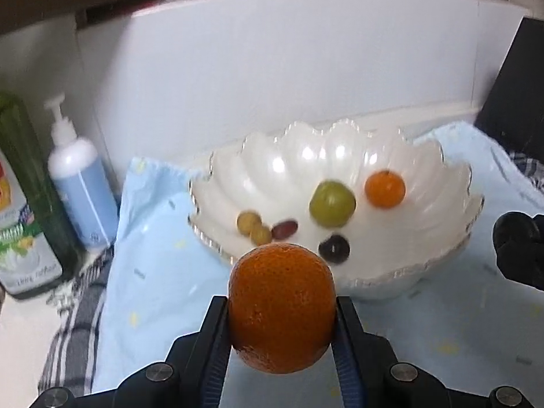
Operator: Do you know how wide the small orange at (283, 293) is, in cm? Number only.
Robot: 3.4
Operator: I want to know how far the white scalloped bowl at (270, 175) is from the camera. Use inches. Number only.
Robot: 17.1
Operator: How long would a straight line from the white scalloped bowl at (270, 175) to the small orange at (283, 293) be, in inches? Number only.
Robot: 13.3
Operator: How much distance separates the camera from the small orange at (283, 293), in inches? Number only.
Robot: 4.1
